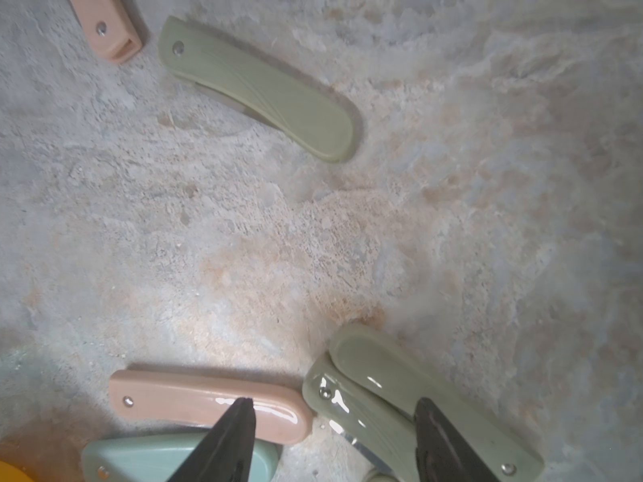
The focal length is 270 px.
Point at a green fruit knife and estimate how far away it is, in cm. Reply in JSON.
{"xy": [247, 84], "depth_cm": 12.8}
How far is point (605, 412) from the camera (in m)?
0.120
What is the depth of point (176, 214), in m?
0.139
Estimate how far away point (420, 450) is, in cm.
8.6
